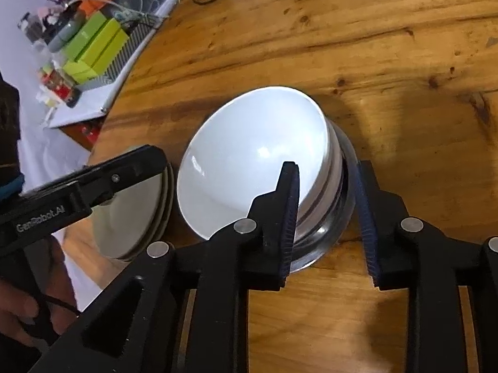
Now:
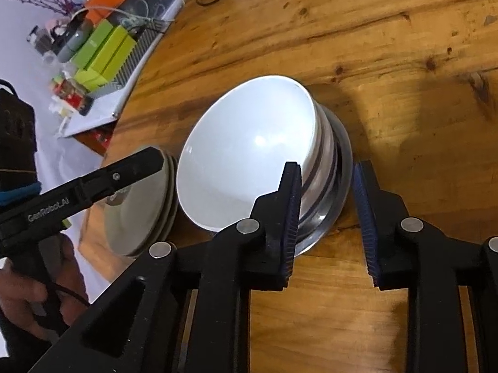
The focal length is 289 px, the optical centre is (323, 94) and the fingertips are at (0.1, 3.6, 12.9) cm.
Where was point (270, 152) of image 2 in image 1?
[272, 161]
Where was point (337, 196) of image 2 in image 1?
[342, 213]
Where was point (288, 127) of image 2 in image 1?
[294, 138]
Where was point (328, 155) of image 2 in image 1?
[336, 174]
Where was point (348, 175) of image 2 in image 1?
[353, 191]
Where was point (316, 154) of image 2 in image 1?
[326, 174]
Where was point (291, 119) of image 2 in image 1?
[298, 131]
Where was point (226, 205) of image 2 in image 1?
[227, 210]
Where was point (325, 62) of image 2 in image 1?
[326, 73]
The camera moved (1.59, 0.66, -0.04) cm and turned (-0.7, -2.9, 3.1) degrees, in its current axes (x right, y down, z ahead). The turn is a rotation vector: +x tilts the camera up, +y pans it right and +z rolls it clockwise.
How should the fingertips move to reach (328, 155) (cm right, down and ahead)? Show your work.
Match in image 1: (336, 174)
Lens distortion: small
Corrected for the turn = (336, 174) rotated by (0.7, 2.9, -3.1) degrees = (355, 169)
Disparity in x = 355 - 328 = 27 px
Pixels from centre = 355 - 323 = 32 px
Depth = (focal length * move right - pixels from centre * move ahead) / disparity = (289 * 1.59 - 32 * (-0.04)) / 27 = (459.51 - (-1.28)) / 27 = 460.79 / 27 = 17.1 cm
Right of the camera = (x - centre x) * depth / focal length = (328 - 323) * 17.1 / 289 = 0.3 cm
Down from the camera = (y - centre y) * depth / focal length = (155 - 94) * 17.1 / 289 = 3.6 cm
Offset = (right, down, depth) - fingertips = (0.3, 3.6, 17.1) - (0.1, 3.6, 12.9) = (0.2, 0.0, 4.2) cm
Would closing now pinch that exact spot? no
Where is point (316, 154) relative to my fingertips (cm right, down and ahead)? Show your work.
Match in image 1: (326, 174)
Lens distortion: small
Corrected for the turn = (326, 174) rotated by (0.7, 2.9, -3.1) degrees = (345, 170)
Disparity in x = 345 - 316 = 29 px
Pixels from centre = 345 - 323 = 22 px
Depth = (focal length * move right - pixels from centre * move ahead) / disparity = (289 * 1.59 - 22 * (-0.04)) / 29 = (459.51 - (-0.88)) / 29 = 460.39 / 29 = 15.9 cm
Right of the camera = (x - centre x) * depth / focal length = (316 - 323) * 15.9 / 289 = -0.4 cm
Down from the camera = (y - centre y) * depth / focal length = (154 - 94) * 15.9 / 289 = 3.3 cm
Offset = (right, down, depth) - fingertips = (-0.4, 3.3, 15.9) - (0.1, 3.6, 12.9) = (-0.5, -0.3, 3.0) cm
Would closing now pinch that exact spot? no
